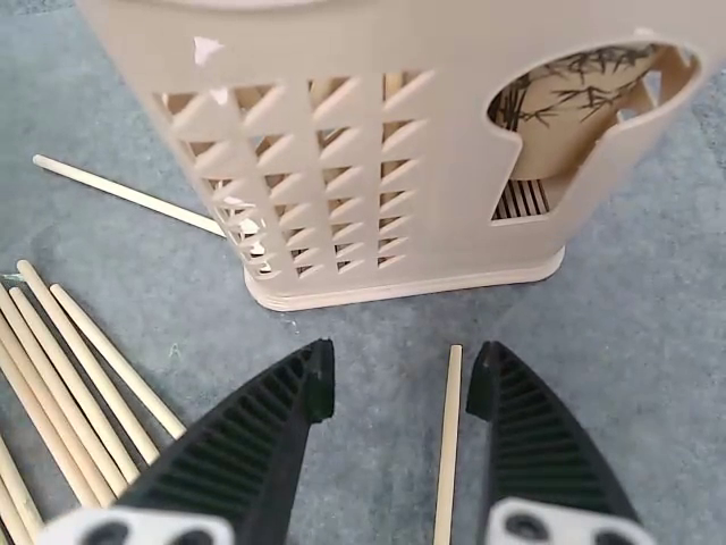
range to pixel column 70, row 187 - 270 millimetres.
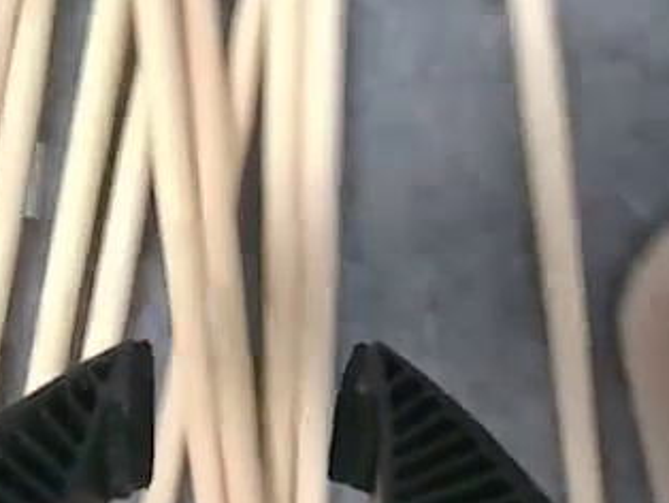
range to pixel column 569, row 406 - 182 millimetres.
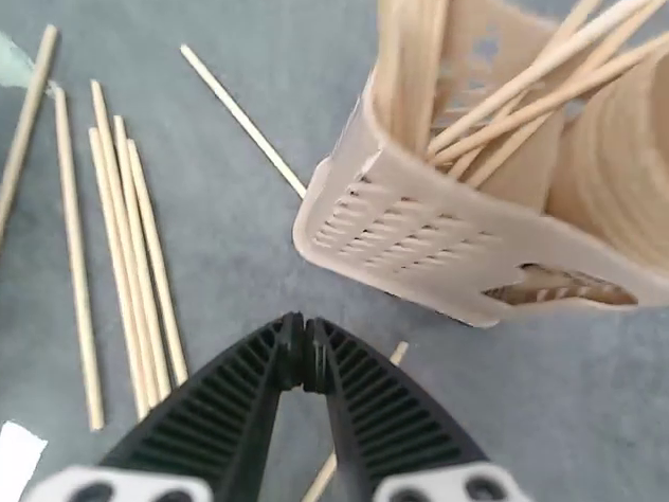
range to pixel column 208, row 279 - 280 millimetres.
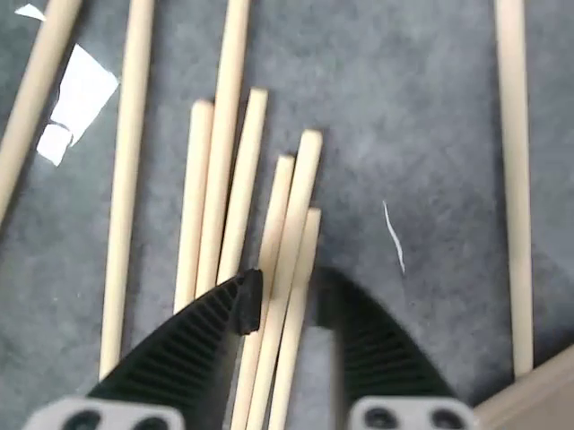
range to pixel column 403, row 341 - 97 millimetres.
